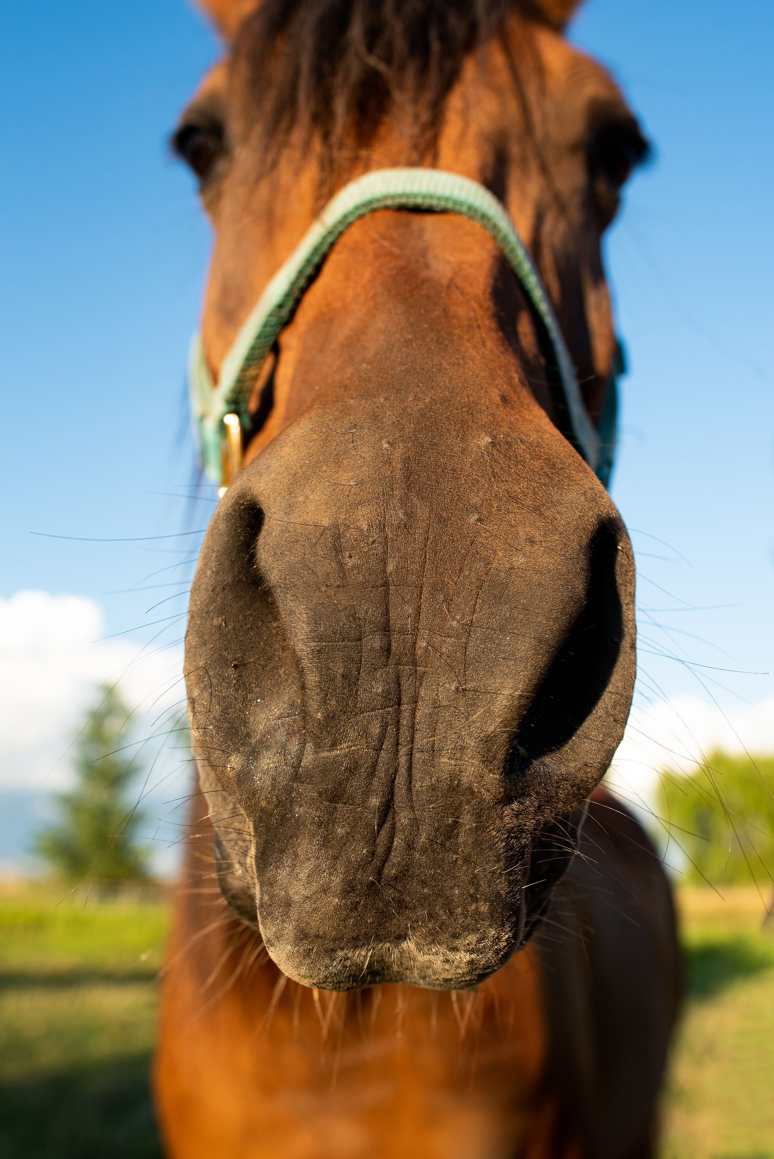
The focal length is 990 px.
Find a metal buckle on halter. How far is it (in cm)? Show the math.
Position in the image: (229, 452)
Opposite edges: (220, 498), (234, 414)
Span in pixels = √((234 - 220)² + (498 - 414)²) = 85 px
Physical span ≈ 4.2 cm
Distance from the camera = focal length × physical span / span in pixels = 990 × 4.2 / 85 = 48.9 cm
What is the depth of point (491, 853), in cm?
31.9
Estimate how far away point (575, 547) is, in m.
0.329
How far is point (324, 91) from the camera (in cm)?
50.6
